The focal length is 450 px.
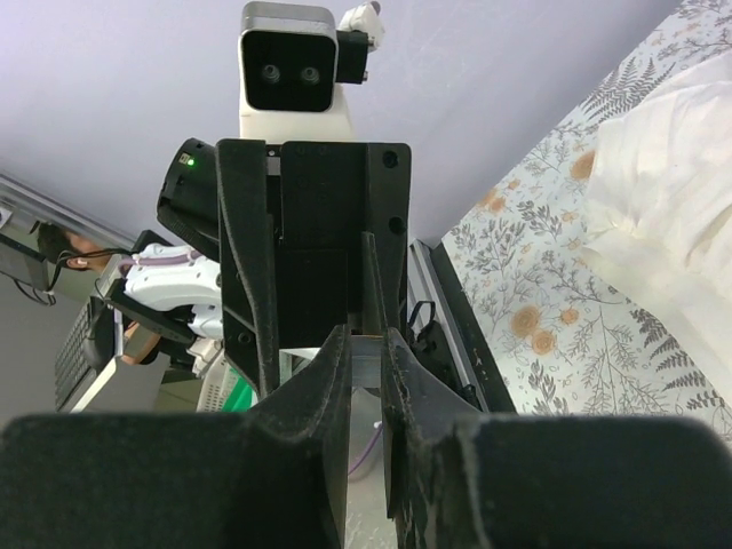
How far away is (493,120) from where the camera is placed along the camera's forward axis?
69.4 cm

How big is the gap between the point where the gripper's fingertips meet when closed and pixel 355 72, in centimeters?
13.0

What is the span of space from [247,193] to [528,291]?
427 mm

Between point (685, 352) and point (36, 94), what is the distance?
80.2 centimetres

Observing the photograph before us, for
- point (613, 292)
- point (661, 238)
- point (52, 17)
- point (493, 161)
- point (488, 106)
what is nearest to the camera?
point (661, 238)

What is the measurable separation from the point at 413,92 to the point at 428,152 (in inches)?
3.86

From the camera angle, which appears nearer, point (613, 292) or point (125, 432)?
point (125, 432)

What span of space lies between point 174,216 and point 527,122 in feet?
1.964

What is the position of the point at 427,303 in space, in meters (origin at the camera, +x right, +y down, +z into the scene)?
(0.085, 0.036, 0.671)

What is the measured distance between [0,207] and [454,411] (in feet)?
2.738

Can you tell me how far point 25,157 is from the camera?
2.102ft

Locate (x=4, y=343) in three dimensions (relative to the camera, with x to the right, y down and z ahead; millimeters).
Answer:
(-973, 170, 1176)

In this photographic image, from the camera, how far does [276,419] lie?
7.4cm

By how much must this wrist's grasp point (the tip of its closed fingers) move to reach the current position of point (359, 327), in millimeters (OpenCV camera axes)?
(-4, 4, 66)

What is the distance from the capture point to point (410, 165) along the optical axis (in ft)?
0.676

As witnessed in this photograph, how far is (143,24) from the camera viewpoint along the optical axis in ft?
1.805

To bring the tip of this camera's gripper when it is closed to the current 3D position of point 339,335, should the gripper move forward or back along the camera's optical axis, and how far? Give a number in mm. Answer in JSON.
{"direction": "back", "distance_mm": 18}

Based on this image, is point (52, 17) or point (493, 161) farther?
point (493, 161)

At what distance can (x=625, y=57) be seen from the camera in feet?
2.112

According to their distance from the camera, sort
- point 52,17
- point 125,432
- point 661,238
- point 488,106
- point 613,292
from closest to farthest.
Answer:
point 125,432
point 661,238
point 613,292
point 52,17
point 488,106

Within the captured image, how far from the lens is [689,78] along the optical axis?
0.495 meters

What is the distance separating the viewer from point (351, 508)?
0.593 m

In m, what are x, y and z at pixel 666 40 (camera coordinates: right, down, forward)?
(0.375, -0.302, 0.560)

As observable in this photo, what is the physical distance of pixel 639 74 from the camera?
0.567 metres

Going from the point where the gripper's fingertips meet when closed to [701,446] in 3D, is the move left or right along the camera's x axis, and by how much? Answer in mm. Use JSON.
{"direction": "right", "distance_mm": 25}

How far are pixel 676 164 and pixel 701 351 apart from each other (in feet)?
0.594
